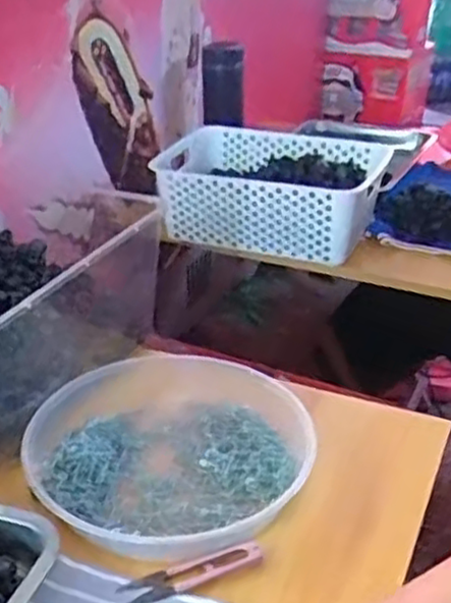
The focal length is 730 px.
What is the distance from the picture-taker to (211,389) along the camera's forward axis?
0.655 meters

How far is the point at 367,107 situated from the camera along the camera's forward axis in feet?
6.314

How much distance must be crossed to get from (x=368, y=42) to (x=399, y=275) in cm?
104.4

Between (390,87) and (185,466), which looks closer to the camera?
(185,466)

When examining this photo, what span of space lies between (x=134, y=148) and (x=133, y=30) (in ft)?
0.548

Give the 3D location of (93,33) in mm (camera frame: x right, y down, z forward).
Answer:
(-180, -359, 1035)

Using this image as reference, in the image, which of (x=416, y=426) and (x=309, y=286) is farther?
(x=309, y=286)

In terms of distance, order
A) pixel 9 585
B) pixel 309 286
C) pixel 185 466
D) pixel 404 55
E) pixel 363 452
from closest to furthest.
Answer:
1. pixel 9 585
2. pixel 185 466
3. pixel 363 452
4. pixel 309 286
5. pixel 404 55

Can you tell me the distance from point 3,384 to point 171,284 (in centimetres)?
92.7

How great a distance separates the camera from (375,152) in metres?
1.088

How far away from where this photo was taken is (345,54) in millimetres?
1877

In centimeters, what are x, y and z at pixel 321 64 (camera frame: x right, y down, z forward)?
(23.4, -57.6, 189.5)

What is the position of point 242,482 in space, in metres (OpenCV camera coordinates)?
(0.014, 0.142, 0.560)

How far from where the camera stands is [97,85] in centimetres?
105.9

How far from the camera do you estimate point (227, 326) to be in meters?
1.573

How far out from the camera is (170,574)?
1.598 ft

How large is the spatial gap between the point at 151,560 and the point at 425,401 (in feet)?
3.568

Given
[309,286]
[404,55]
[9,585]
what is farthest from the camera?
[404,55]

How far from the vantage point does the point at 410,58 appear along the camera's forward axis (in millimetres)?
1851

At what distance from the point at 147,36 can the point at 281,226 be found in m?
0.378

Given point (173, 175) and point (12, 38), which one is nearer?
point (12, 38)

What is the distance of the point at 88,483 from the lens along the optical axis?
21.73 inches

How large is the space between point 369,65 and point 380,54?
4.2 centimetres
